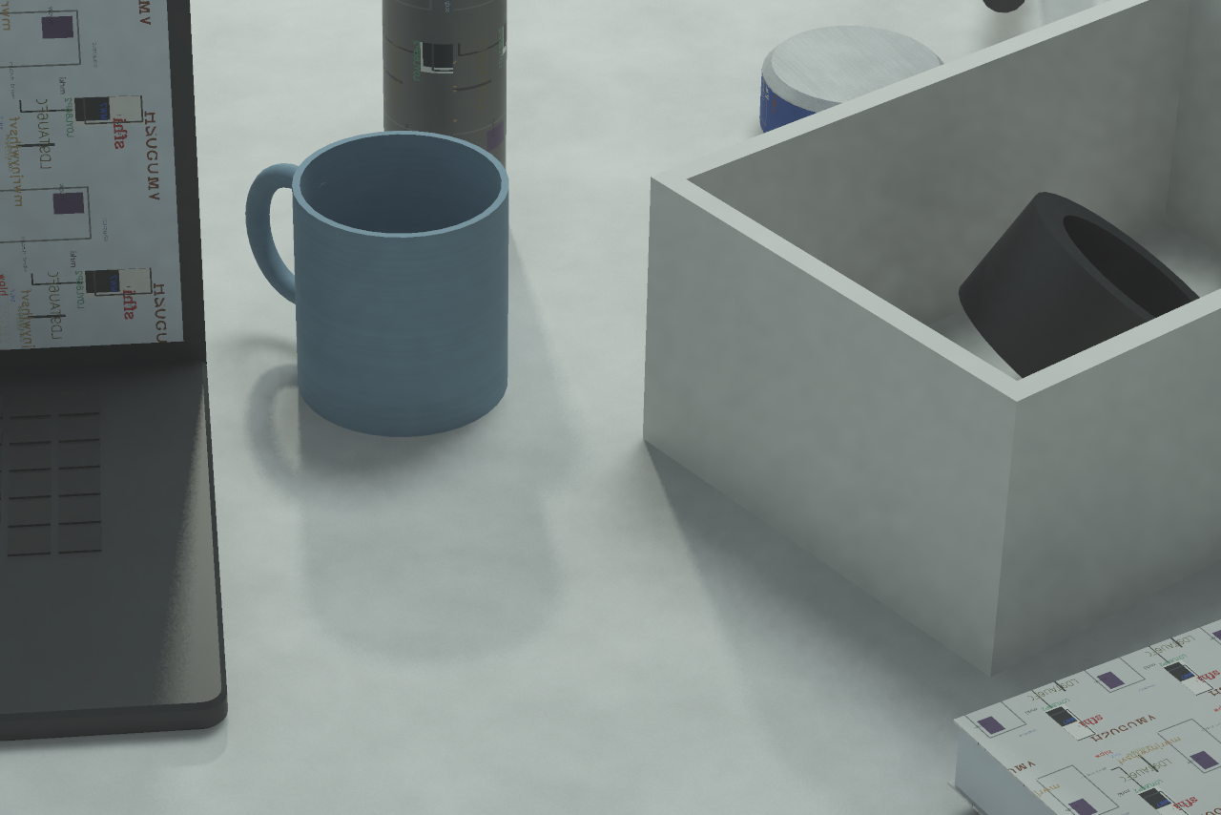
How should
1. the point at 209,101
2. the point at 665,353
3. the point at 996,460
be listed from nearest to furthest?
1. the point at 996,460
2. the point at 665,353
3. the point at 209,101

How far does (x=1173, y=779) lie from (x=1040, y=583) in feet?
0.412

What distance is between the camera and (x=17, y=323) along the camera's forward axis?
4.883 feet

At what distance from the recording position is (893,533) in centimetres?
137.4

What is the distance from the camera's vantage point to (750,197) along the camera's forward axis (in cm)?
144.8

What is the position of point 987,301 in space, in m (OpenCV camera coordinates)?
(0.147, -0.041, 1.439)

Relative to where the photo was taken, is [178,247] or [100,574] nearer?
[100,574]

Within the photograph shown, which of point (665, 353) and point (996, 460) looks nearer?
point (996, 460)

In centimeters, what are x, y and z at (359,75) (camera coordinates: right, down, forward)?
(-11.8, -15.6, 174.0)

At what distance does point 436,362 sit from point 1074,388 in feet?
0.921

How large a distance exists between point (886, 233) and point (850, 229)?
23mm

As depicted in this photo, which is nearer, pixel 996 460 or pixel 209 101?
pixel 996 460

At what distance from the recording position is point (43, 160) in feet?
4.793

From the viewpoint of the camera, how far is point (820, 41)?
5.588 ft

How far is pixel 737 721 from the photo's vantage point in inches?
52.38

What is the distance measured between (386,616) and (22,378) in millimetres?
209

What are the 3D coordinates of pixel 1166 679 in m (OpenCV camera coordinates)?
(0.194, 0.095, 1.292)

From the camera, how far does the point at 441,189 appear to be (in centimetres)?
151.2

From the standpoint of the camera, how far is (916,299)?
1.544 m

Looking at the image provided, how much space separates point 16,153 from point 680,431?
28.4 centimetres

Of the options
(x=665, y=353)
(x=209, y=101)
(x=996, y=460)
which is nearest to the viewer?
(x=996, y=460)

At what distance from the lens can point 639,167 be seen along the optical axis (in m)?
1.672

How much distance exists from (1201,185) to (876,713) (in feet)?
1.235
